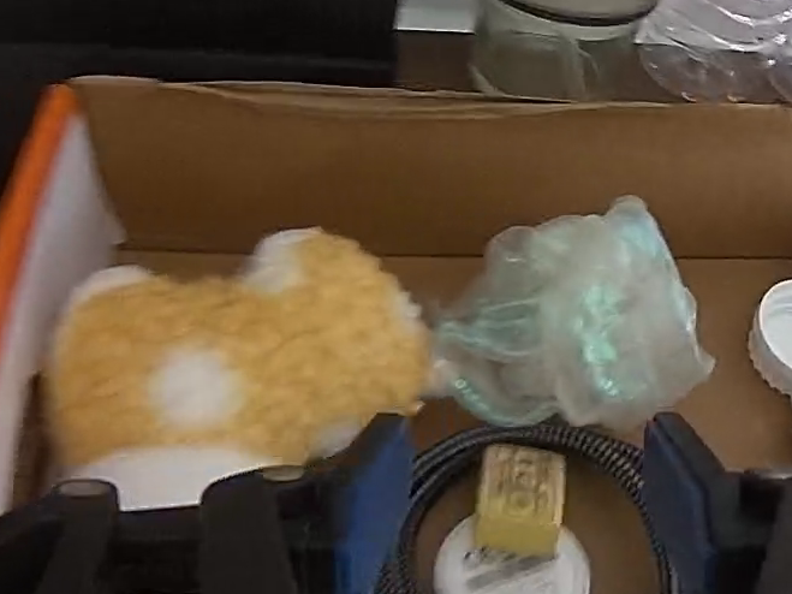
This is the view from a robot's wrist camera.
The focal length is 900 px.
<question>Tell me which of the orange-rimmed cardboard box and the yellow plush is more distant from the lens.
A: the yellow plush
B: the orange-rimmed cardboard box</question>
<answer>B: the orange-rimmed cardboard box</answer>
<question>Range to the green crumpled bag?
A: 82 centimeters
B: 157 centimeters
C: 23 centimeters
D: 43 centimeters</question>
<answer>C: 23 centimeters</answer>
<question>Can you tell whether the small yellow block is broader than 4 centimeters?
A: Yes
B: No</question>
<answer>B: No</answer>
